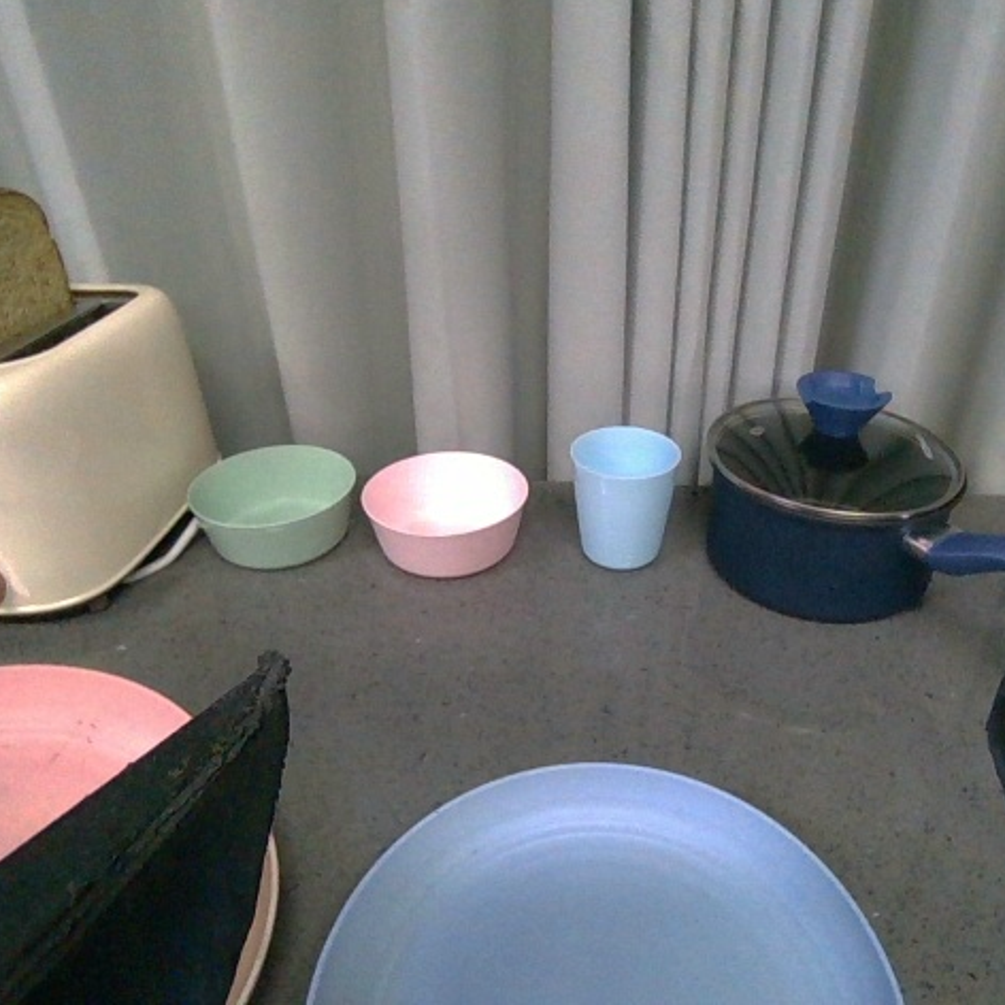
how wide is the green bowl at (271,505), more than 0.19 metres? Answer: nope
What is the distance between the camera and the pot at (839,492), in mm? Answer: 519
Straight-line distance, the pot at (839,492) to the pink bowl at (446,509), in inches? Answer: 11.3
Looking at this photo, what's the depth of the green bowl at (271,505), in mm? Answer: 652
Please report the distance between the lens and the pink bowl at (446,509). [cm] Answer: 64.2
